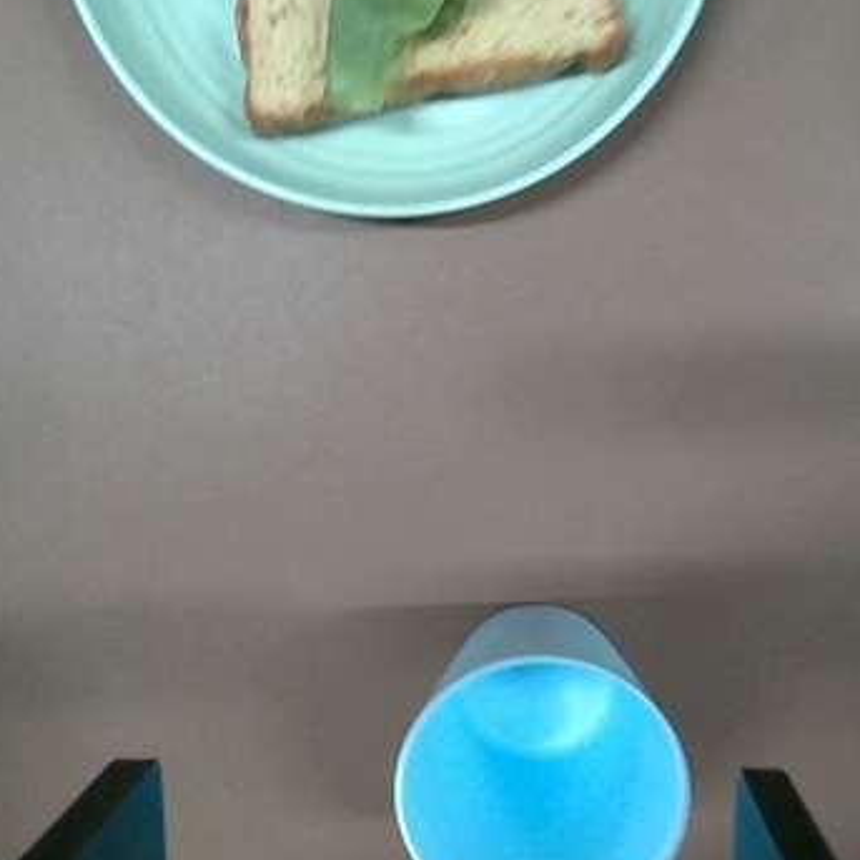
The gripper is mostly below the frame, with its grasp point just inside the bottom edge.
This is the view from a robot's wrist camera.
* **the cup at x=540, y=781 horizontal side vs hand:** right
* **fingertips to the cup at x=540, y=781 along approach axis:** 6.3 inches
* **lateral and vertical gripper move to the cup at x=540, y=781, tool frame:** 0.8 inches right / 2.5 inches down
